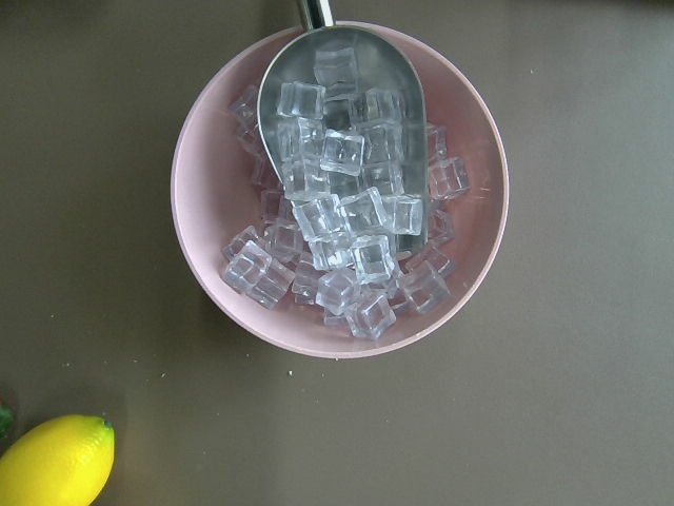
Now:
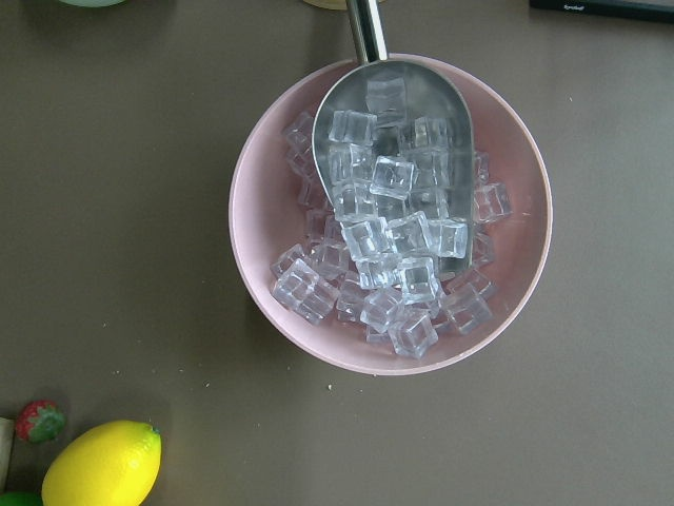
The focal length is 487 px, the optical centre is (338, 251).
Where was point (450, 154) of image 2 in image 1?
[403, 127]
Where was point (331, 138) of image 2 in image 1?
[279, 112]
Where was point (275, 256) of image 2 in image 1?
[226, 239]
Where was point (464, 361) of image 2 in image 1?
[427, 341]
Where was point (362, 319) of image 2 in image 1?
[318, 302]
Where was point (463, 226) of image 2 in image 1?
[418, 201]
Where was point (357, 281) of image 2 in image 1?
[311, 263]
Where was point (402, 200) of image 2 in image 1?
[355, 176]
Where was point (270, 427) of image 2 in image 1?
[229, 416]
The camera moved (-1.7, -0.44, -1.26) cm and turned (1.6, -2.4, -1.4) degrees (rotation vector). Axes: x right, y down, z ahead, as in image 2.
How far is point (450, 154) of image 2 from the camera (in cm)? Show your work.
Match in image 1: (403, 127)
Lens distortion: small
Without the rotation = (403, 127) rotated by (-1.6, 2.4, 1.4) degrees = (426, 142)
Parallax in x = 426 - 450 = -24 px
Pixels from centre = 426 - 338 = 88 px
Depth = (focal length × move right - pixels from centre × move ahead) / parallax = (487 × (-1.7) - 88 × (-1.26)) / (-24) = (-827.9 - (-110.88)) / (-24) = -717.02 / (-24) = 29.9 cm
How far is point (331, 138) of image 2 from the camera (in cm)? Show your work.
Match in image 1: (279, 112)
Lens distortion: small
Without the rotation = (279, 112) rotated by (-1.6, 2.4, 1.4) degrees = (303, 126)
Parallax in x = 303 - 331 = -28 px
Pixels from centre = 303 - 338 = -35 px
Depth = (focal length × move right - pixels from centre × move ahead) / parallax = (487 × (-1.7) - (-35) × (-1.26)) / (-28) = (-827.9 - 44.1) / (-28) = -872 / (-28) = 31.1 cm
